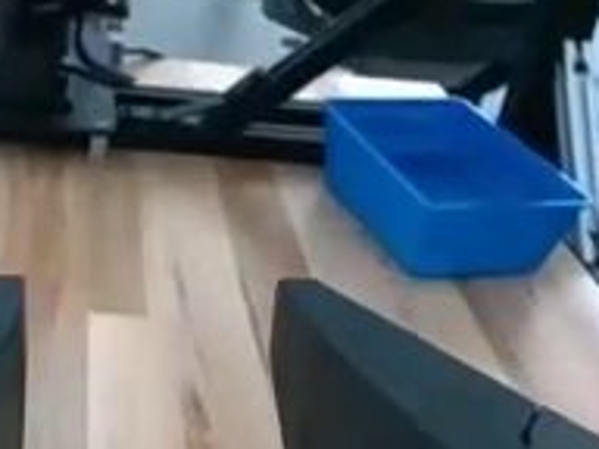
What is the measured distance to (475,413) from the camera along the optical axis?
3.08 inches

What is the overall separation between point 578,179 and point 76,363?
0.38 metres

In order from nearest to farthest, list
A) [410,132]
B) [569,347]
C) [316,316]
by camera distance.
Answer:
1. [316,316]
2. [569,347]
3. [410,132]

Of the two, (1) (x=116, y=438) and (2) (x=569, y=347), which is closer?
(1) (x=116, y=438)

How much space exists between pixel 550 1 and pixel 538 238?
0.583ft

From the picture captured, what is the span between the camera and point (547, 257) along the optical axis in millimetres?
677

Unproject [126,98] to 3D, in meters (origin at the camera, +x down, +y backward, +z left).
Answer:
(-0.094, -0.745, 0.129)

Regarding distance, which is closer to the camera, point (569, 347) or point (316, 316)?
point (316, 316)

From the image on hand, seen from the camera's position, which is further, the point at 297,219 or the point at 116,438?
the point at 297,219

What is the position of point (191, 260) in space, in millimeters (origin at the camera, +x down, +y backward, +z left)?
(22, -615, 66)

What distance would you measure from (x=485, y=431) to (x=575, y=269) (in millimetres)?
644

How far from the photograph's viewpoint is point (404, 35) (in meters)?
0.72

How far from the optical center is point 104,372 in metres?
0.51

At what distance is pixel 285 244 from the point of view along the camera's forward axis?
0.65 metres

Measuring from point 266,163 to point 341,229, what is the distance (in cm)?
9.4

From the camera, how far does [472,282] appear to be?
2.167 feet

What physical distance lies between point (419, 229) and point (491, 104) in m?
0.27

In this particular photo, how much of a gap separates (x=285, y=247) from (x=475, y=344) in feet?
0.41

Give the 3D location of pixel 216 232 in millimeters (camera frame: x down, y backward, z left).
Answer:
(5, -651, 54)

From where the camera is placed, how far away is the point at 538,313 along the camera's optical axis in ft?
2.11

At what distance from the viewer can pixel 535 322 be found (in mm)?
631

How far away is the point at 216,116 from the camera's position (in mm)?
745

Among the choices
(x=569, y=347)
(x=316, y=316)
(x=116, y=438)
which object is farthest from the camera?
(x=569, y=347)
